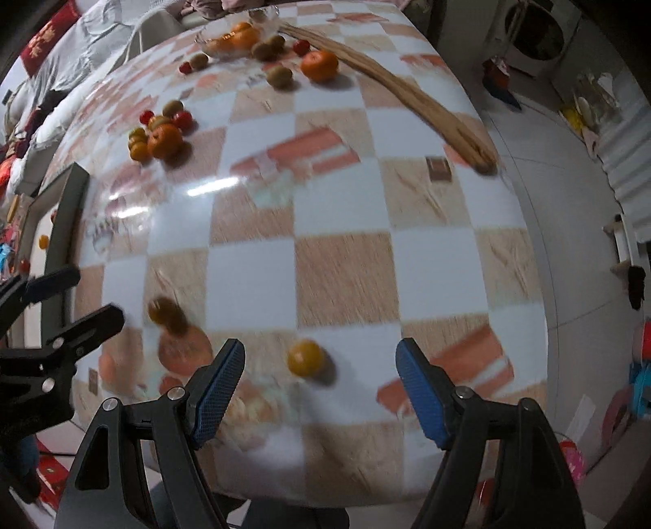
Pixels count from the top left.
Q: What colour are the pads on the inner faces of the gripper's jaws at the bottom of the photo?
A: The pads are blue.
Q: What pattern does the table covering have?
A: Checked squares with printed pictures
Q: Is the yellow tomato @ (306, 357) nearer than 4.2 inches to the camera or not?
A: no
Q: I'm wondering how far the yellow tomato @ (306, 357) is from the surface at (210, 457). Give it in inches.
A: 4.6 inches
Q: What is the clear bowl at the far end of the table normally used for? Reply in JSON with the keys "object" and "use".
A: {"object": "clear bowl", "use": "holding or serving food"}
Q: Need the closer of the surface at (452, 221) and the surface at (132, 146) to the camera.
A: the surface at (452, 221)
